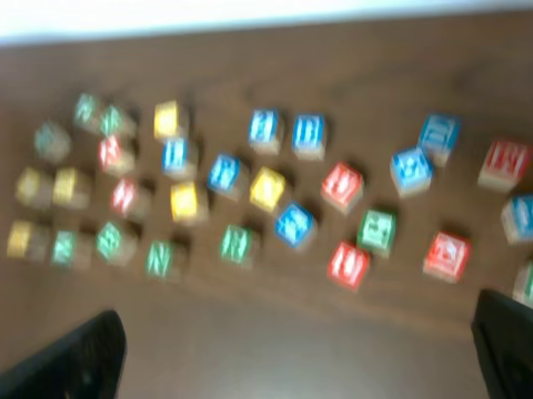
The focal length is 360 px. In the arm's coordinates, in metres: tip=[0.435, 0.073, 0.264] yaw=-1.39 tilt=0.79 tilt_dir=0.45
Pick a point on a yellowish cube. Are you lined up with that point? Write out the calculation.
Yellowish cube: pixel (270, 182)
Going straight down, the gripper lands at: (360, 322)
Error right in the picture ≈ -0.083 m
Error up in the picture ≈ 0.137 m
Picture right, in the arm's axes = (cos(yaw), sin(yaw)) = (cos(-1.39), sin(-1.39)) = (0.180, -0.984)
Picture up, in the arm's axes = (-sin(yaw), cos(yaw)) = (0.984, 0.180)
Move = error right × picture right + error up × picture up = -0.083 × (0.180, -0.984) + 0.137 × (0.984, 0.180) = (0.120, 0.106) m
Target = tip + move = (0.435, 0.073) + (0.120, 0.106) = (0.555, 0.179) m
Length of the move = √(0.120² + 0.106²) = 0.160 m
Lined up (within 0.02 m)? 0.160 ≥ 0.02, so no
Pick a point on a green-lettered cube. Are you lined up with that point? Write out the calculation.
Green-lettered cube: pixel (375, 233)
Going straight down, the gripper lands at: (360, 322)
Error right in the picture ≈ 0.020 m
Error up in the picture ≈ 0.078 m
Picture right, in the arm's axes = (cos(yaw), sin(yaw)) = (cos(-1.39), sin(-1.39)) = (0.180, -0.984)
Picture up, in the arm's axes = (-sin(yaw), cos(yaw)) = (0.984, 0.180)
Move = error right × picture right + error up × picture up = 0.020 × (0.180, -0.984) + 0.078 × (0.984, 0.180) = (0.080, -0.006) m
Target = tip + move = (0.435, 0.073) + (0.080, -0.006) = (0.515, 0.067) m
Length of the move = √(0.080² + (-0.006)²) = 0.080 m
Lined up (within 0.02 m)? 0.080 ≥ 0.02, so no
